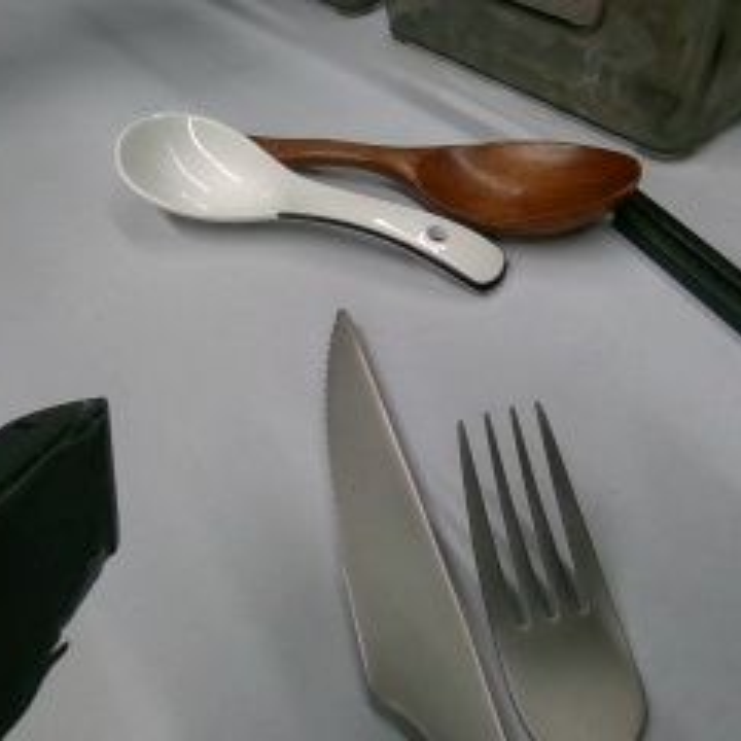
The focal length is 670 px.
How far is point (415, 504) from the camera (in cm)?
14.4
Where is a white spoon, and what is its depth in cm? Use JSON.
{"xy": [192, 162], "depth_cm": 22.4}
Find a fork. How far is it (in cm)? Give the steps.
Location: (560, 640)
Opposite edges: (486, 601), (598, 564)
Apparent size = √((598 − 486)² + (601 − 564)²) = 118 px
Actual size ≈ 2.3 cm
Depth = focal length × actual size ÷ apparent size = 670 × 2.3 ÷ 118 = 13.1 cm
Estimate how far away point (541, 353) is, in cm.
16.9
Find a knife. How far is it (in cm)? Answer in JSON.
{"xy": [427, 686], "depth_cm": 12.0}
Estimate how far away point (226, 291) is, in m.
0.200
